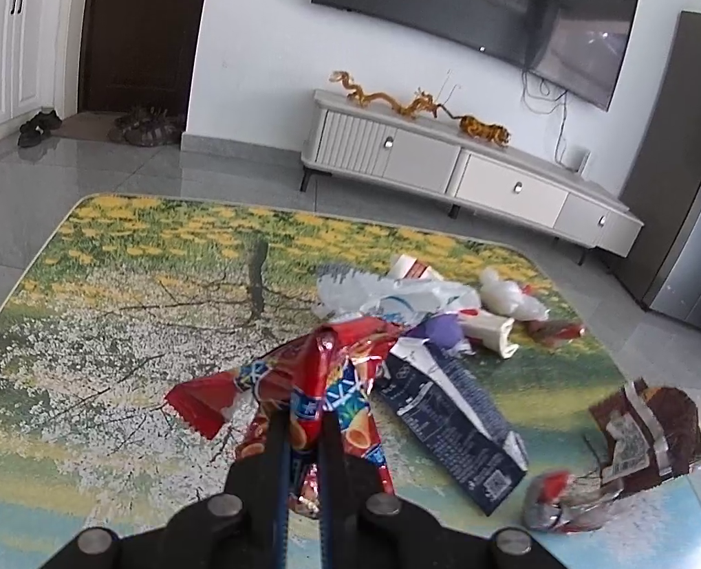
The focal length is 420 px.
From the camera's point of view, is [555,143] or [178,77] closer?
[555,143]

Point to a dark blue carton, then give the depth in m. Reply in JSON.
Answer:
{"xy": [455, 418], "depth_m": 0.249}

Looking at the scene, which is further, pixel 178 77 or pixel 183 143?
pixel 178 77

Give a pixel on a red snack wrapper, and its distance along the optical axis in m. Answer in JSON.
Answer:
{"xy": [311, 385], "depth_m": 0.103}

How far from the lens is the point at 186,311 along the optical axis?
30.3 centimetres

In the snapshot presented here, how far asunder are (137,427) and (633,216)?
8.168 feet

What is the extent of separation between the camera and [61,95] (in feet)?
6.58

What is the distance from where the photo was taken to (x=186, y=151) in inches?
74.53

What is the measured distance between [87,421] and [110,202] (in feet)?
0.99

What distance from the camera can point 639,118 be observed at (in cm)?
189.1

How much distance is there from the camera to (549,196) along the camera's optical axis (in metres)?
1.84

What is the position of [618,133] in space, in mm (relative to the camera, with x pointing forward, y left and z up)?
(1949, -1549, 874)

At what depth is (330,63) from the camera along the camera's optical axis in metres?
1.72

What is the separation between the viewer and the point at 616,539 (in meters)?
0.22

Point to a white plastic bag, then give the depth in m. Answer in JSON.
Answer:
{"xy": [380, 296], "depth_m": 0.282}

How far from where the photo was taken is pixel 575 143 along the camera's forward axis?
1986 mm

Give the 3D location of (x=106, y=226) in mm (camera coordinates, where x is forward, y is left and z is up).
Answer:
(373, 243, 63)

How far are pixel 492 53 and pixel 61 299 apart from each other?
2.00 meters

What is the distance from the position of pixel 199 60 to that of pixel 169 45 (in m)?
0.69

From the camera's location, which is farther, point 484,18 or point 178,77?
point 178,77
